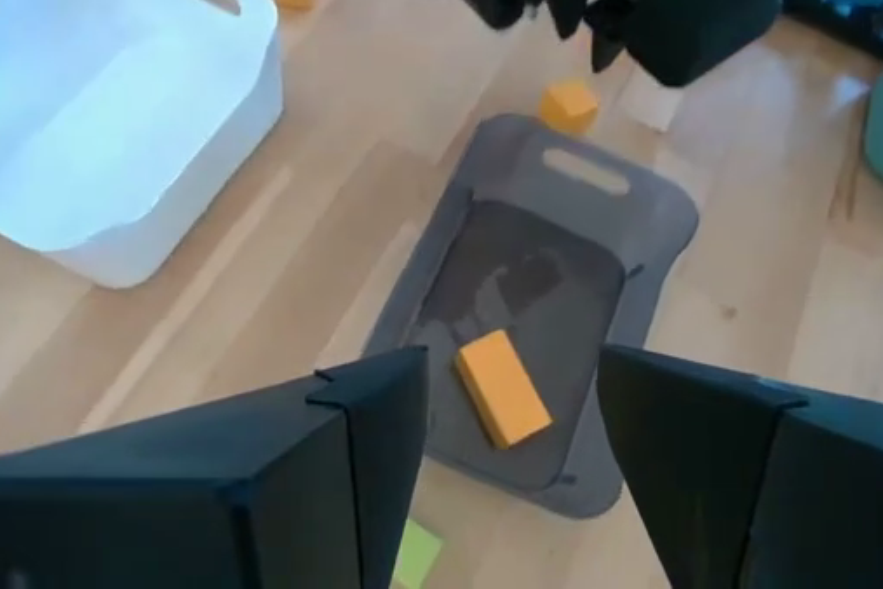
Plotting raw top-origin pixel (x, y) centers on a standard y-up chart, which point sits nearer the chart's top, the orange block at <490, 368> or the green block at <420, 546>?
(1) the green block
(2) the orange block
(1)
If you crop this photo a little at a time from the top edge, which of the green block at <420, 546> or the orange block at <490, 368> gets cut off first?
(1) the green block
(2) the orange block
(2)
